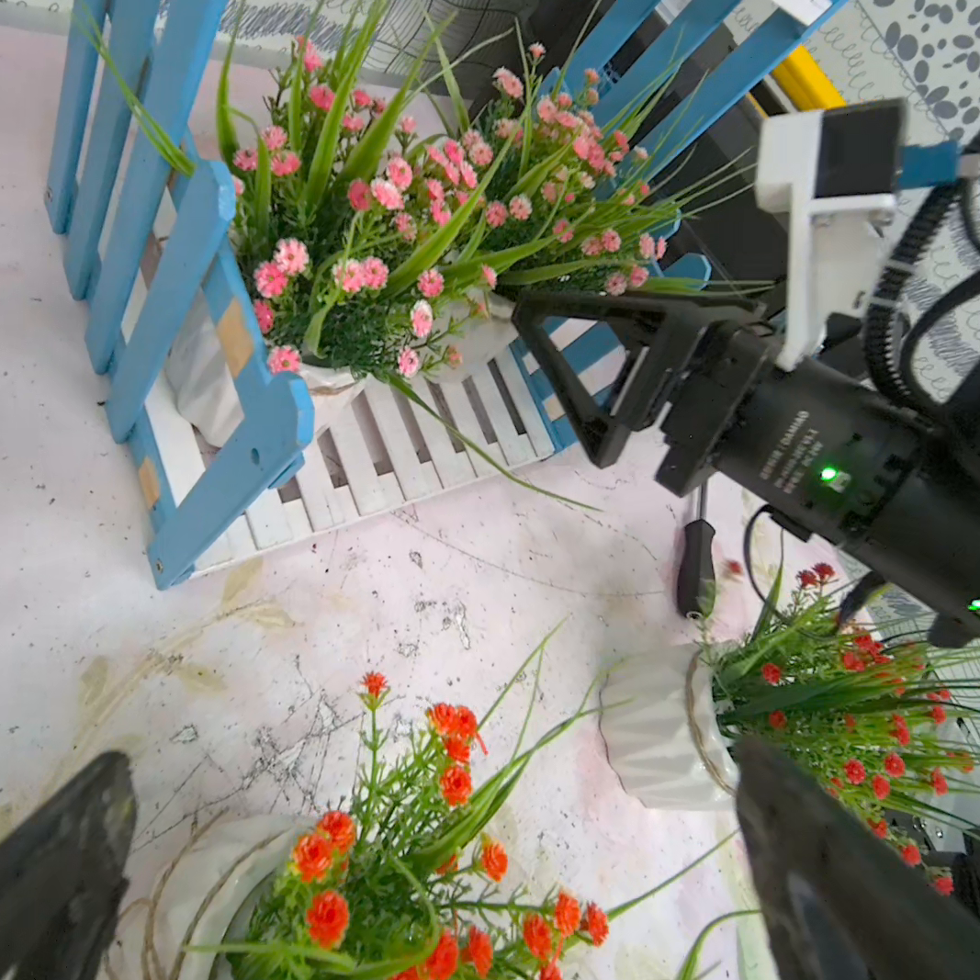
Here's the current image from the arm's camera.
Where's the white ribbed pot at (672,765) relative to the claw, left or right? Right
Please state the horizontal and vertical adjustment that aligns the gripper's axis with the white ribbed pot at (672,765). Right 5.4 in, down 9.2 in
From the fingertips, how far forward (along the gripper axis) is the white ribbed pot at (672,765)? 7.0 in
